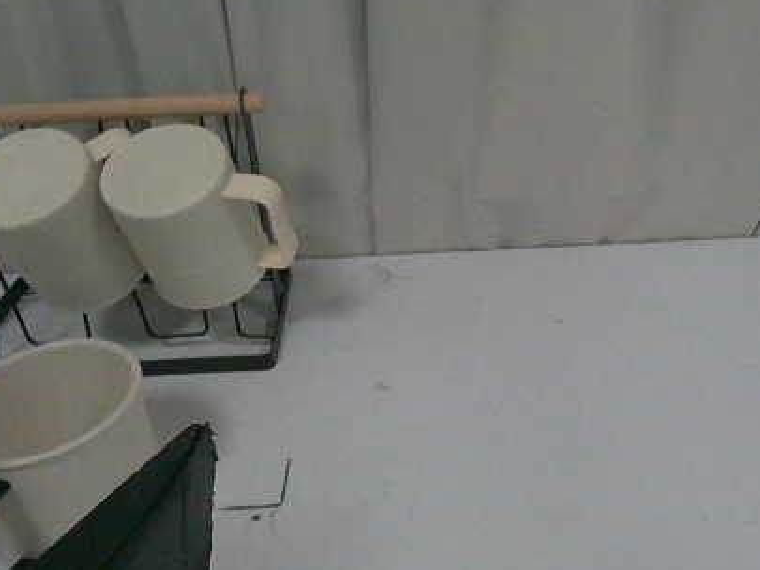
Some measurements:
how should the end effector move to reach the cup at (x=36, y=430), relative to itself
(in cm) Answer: 22.3 to the left; 21.3 down; 22.7 forward
